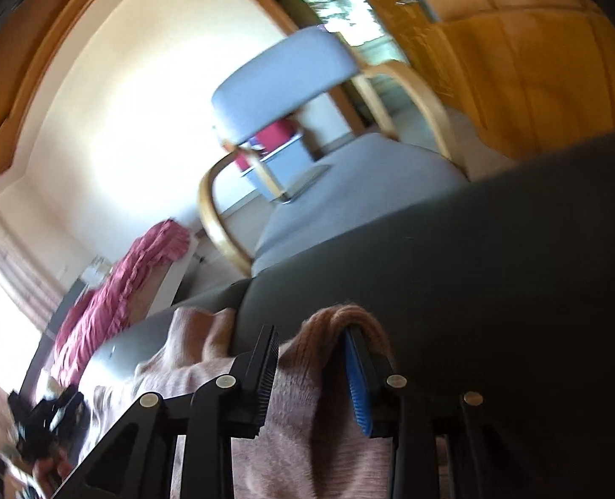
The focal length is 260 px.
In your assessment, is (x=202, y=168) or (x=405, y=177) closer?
(x=405, y=177)

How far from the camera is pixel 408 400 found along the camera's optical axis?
6.3 cm

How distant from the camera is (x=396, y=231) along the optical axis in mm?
239

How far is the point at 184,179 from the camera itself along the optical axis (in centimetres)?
245.0

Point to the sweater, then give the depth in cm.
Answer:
(308, 389), 10.5 cm

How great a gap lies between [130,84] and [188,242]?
1.82 meters

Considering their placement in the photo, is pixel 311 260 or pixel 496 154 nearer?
pixel 311 260

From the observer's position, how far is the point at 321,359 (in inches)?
4.30

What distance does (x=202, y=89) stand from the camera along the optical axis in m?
1.93

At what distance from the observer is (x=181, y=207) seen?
8.642 feet

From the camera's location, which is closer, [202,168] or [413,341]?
[413,341]

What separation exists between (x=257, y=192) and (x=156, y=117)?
1362 mm

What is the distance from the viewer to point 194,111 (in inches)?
80.38

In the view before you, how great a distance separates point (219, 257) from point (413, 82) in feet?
6.25

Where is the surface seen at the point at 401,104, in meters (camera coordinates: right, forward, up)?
(1.001, 2.355, 1.583)

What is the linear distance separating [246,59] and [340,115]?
1.02 meters

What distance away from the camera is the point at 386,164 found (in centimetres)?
52.4

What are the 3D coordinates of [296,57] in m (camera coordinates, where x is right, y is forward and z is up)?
(-0.034, 0.619, 0.578)
